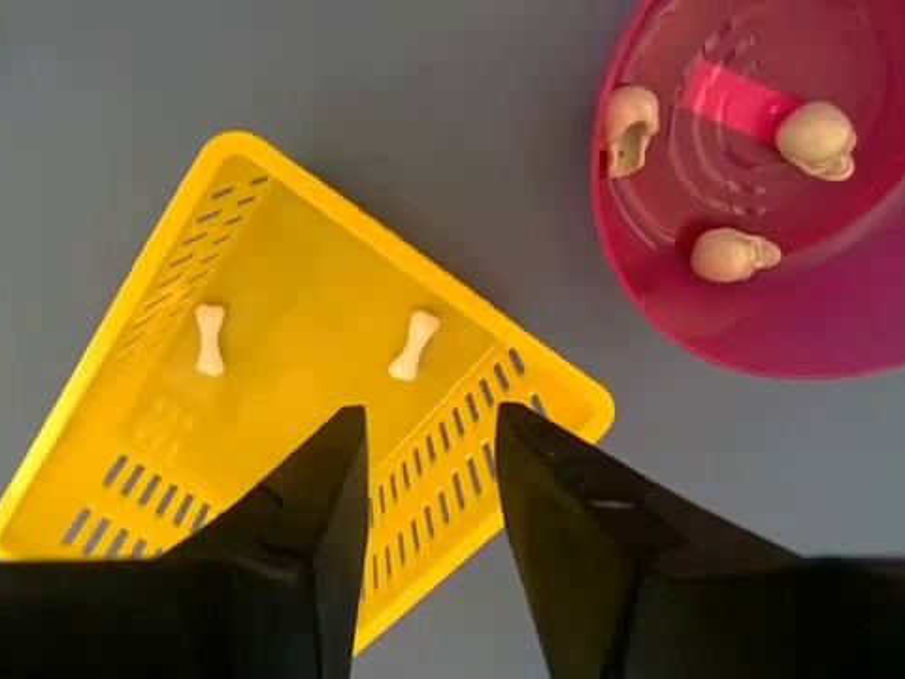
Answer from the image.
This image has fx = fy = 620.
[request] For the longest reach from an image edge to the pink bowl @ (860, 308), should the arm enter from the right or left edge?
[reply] Left.
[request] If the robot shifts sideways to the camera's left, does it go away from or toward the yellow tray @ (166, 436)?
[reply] Toward.
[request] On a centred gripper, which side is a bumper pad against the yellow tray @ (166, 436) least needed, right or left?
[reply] Right.
